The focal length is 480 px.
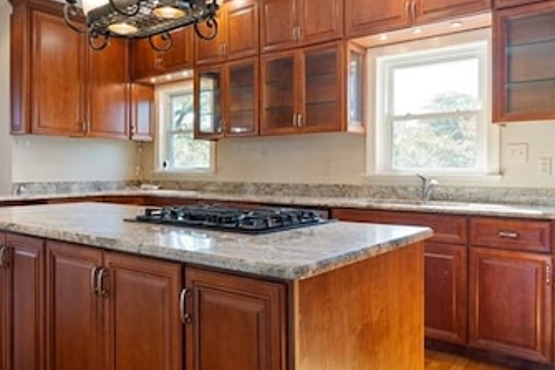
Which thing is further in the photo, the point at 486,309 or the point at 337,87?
the point at 337,87

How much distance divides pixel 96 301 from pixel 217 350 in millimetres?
582

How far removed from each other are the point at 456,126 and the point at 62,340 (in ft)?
9.66

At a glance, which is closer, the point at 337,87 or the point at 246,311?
the point at 246,311

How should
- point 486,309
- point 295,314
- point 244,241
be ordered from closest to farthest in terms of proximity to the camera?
point 295,314 < point 244,241 < point 486,309

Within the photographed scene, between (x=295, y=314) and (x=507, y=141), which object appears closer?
(x=295, y=314)

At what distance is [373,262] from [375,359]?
0.32 metres

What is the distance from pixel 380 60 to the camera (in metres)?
3.89

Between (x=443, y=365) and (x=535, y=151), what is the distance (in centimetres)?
149

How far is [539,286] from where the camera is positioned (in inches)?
105

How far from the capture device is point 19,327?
2.06 meters

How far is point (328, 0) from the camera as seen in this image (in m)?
3.71

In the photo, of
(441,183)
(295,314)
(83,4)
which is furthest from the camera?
(441,183)

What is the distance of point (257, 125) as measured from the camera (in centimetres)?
417

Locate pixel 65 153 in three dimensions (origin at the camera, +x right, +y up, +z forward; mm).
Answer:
(-2286, 341, 5068)

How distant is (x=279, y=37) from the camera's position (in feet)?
13.1

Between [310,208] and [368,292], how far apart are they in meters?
2.00

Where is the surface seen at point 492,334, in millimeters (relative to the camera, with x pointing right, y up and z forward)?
(1219, -845, 2829)

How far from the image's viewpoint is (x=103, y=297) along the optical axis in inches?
65.2

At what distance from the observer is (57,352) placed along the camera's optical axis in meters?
1.87

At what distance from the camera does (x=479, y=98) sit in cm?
346

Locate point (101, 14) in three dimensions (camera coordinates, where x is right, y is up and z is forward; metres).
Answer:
(-0.82, 0.80, 2.19)

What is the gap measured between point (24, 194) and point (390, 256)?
4.10 metres
